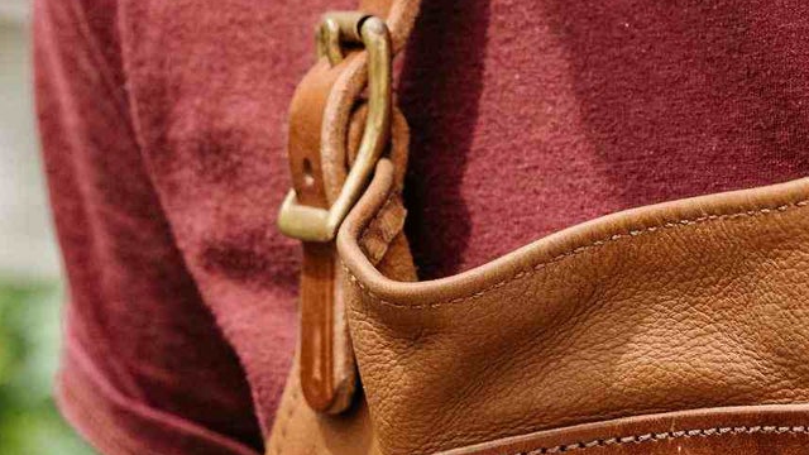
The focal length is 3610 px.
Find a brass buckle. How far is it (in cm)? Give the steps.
Position in the image: (373, 135)
Endpoints: (321, 243), (373, 15)
Span in pixels = sqrt((373 - 321)^2 + (243 - 15)^2) = 234 px
True span: about 4.4 cm
Depth = focal length * true span / span in pixels = 3610 * 4.4 / 234 = 67.9 cm
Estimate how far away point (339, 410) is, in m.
0.689
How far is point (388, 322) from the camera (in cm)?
66.7
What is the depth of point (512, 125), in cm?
68.4
